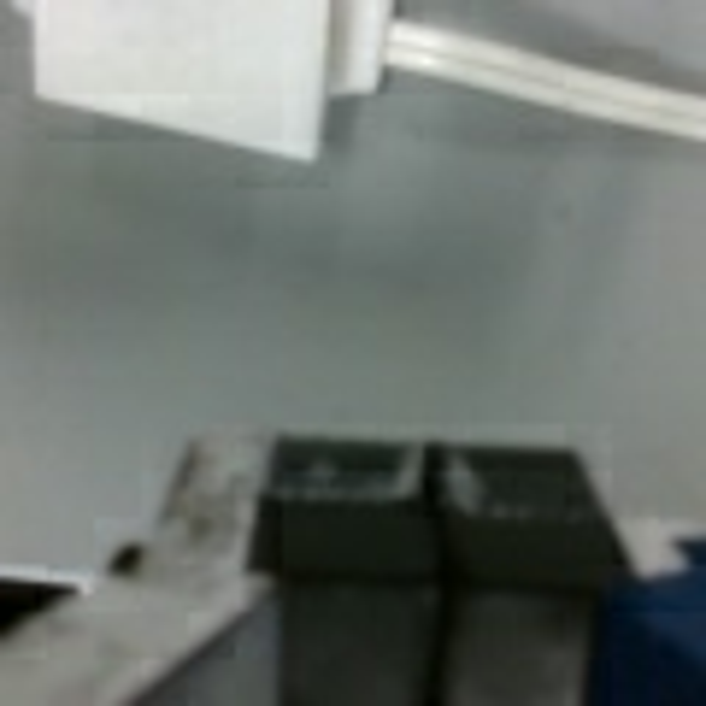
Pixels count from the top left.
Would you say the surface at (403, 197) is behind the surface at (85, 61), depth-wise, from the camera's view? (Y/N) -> Y
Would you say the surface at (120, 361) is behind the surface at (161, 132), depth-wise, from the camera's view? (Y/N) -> Y
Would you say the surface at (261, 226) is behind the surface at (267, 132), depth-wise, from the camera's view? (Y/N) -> Y
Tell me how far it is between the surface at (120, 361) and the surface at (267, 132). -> 0.071 m
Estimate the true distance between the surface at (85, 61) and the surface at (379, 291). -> 0.068 m
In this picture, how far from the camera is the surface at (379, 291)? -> 0.174 m
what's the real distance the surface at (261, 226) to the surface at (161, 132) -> 0.024 m
